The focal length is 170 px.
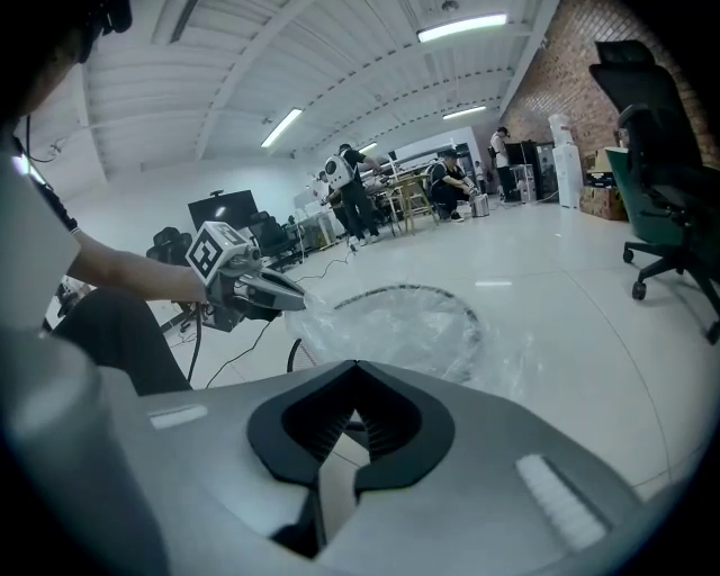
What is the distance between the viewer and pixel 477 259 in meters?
0.89

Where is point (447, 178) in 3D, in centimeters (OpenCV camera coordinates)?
(124.5, -146.3, 204.1)

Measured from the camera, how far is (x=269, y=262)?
3.45 metres

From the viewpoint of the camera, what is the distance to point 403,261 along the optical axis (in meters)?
1.26

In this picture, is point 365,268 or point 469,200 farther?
point 469,200

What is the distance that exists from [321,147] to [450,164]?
3.92m

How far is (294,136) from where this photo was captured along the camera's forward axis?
320.7 centimetres

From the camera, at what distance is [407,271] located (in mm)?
1052

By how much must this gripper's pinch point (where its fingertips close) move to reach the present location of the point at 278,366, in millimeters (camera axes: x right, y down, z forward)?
(-308, 278, 477)

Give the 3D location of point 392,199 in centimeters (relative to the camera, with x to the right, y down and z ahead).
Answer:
(96.5, -241.9, 471.2)

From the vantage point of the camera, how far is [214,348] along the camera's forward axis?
0.86 metres

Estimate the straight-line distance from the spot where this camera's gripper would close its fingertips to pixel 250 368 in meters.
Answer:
0.75

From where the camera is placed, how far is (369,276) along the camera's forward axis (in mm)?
1195

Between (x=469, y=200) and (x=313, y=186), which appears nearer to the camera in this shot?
(x=469, y=200)

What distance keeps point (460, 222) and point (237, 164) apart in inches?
177.43

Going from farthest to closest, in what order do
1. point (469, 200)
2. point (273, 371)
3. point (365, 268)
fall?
point (469, 200), point (365, 268), point (273, 371)

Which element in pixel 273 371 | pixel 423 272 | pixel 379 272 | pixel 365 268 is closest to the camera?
pixel 273 371

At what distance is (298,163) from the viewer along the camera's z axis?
412.7 cm

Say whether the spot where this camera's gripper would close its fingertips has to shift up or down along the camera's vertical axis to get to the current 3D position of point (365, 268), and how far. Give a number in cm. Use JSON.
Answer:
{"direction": "up", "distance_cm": 16.0}

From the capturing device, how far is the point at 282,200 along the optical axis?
3.81m

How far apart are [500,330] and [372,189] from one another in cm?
243.6

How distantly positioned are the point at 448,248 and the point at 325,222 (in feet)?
10.78

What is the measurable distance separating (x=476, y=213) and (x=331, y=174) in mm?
2090

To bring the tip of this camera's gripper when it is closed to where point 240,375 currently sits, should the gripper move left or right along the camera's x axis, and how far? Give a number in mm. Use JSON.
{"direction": "left", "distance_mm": 496}

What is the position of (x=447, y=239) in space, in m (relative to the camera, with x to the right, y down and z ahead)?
(0.830, -0.399, 1.481)

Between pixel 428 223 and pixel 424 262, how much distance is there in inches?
75.28

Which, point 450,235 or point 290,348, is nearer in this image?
point 290,348
